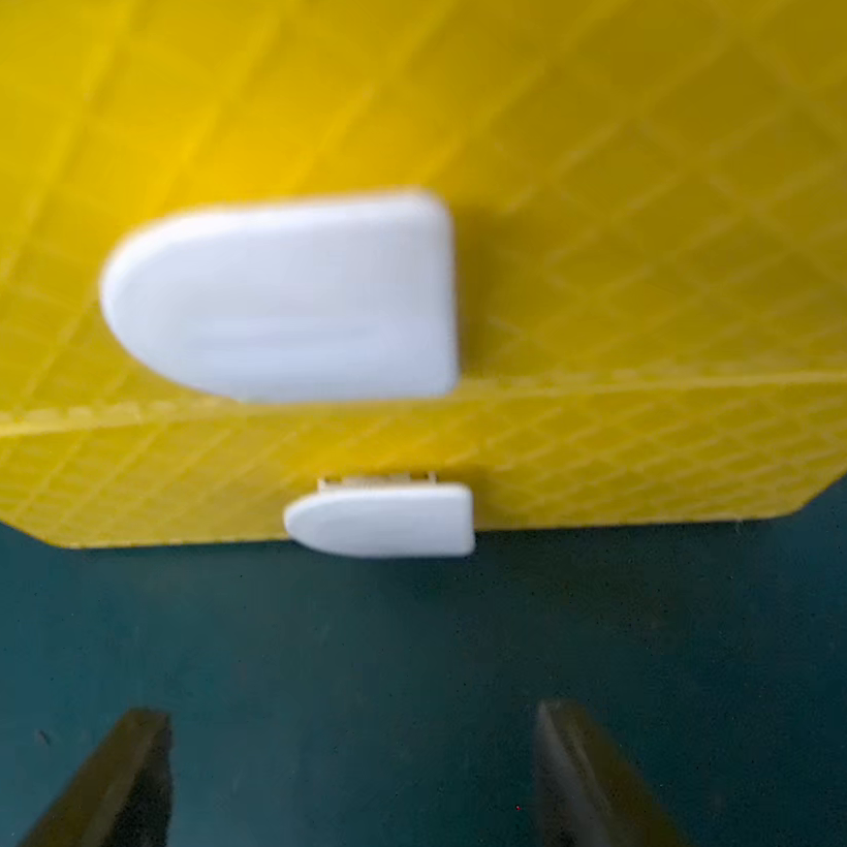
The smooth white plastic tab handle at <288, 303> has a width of 3 cm.
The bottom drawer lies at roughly 12 cm from the camera.
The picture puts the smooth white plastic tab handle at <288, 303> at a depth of 7 cm.
